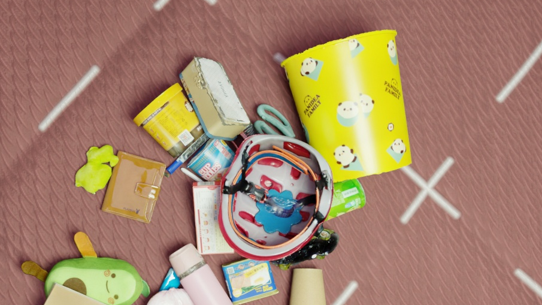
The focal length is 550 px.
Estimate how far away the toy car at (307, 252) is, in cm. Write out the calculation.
Edges: (283, 270), (335, 232)
Actual size ≈ 13.3 cm
Size in pixels = √((335 − 283)² + (270 − 232)²) = 64 px
Depth = focal length × actual size ÷ size in pixels = 550 × 13.3 ÷ 64 = 114.3 cm
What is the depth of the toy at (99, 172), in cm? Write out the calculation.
Edges: (108, 144), (85, 190)
Actual size ≈ 10.5 cm
Size in pixels = √((108 − 85)² + (190 − 144)²) = 51 px
Depth = focal length × actual size ÷ size in pixels = 550 × 10.5 ÷ 51 = 113.2 cm
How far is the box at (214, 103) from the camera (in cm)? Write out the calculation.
Edges: (192, 59), (233, 140)
Actual size ≈ 18.1 cm
Size in pixels = √((233 − 192)² + (140 − 59)²) = 91 px
Depth = focal length × actual size ÷ size in pixels = 550 × 18.1 ÷ 91 = 109.4 cm
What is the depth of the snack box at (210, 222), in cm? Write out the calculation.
Edges: (210, 181), (215, 254)
Actual size ≈ 14.8 cm
Size in pixels = √((215 − 210)² + (254 − 181)²) = 73 px
Depth = focal length × actual size ÷ size in pixels = 550 × 14.8 ÷ 73 = 111.5 cm
